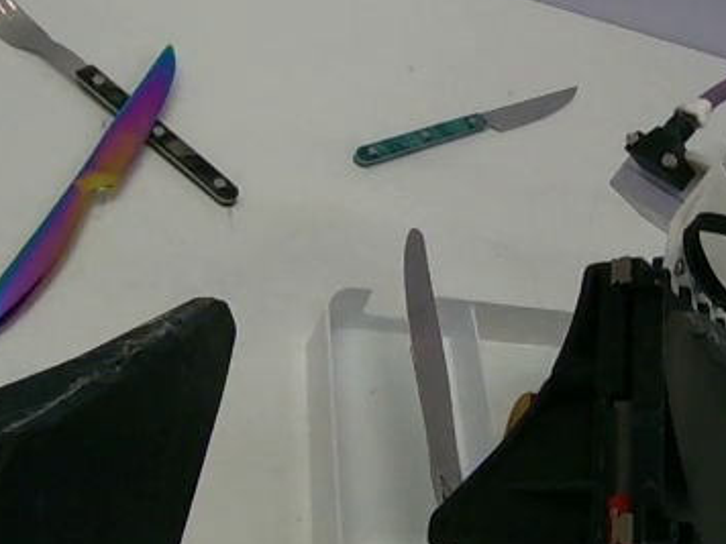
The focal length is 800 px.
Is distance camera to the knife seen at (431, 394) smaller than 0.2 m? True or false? false
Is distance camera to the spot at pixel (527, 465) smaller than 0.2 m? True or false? false
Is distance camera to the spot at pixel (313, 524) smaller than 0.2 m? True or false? false
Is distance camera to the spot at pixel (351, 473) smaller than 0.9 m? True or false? true
